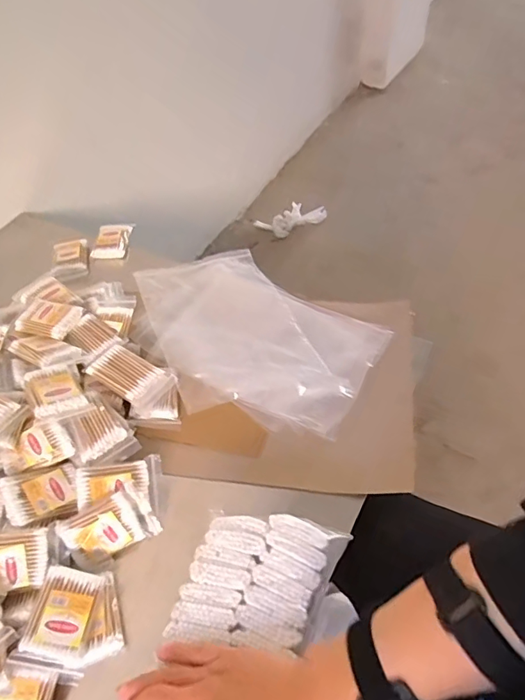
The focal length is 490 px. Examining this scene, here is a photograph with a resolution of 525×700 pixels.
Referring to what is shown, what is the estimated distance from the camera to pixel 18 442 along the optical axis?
53.4 centimetres

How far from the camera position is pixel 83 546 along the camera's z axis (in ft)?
1.61

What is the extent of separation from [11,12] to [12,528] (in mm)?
1804

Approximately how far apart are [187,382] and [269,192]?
136.9 cm

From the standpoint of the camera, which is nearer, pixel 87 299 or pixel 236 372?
pixel 236 372

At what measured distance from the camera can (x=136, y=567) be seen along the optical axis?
0.51 metres

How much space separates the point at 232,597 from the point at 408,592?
160mm

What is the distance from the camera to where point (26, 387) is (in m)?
0.56

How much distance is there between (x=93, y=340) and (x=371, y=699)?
0.53 m

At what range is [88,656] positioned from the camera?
0.43 m

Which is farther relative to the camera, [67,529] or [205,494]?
[205,494]

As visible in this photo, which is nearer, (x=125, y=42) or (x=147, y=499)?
(x=147, y=499)

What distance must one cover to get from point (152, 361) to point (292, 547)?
34.7 centimetres

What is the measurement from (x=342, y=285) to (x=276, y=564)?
1.29 meters

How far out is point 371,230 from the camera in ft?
5.53

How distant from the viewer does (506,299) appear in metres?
1.35

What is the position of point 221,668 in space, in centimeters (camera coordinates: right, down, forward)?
(-3.1, 23.7, 35.0)

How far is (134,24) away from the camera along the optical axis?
1.75m

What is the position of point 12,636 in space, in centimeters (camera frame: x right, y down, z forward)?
(-22.1, 25.4, 41.8)

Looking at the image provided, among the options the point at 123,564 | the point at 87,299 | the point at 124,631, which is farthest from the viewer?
the point at 87,299

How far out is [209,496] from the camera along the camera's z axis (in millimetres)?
544

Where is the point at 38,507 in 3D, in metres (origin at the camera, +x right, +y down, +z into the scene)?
(-0.231, 0.162, 0.494)

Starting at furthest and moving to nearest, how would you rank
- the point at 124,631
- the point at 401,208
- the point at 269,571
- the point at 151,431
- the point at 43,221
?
the point at 401,208, the point at 43,221, the point at 151,431, the point at 124,631, the point at 269,571
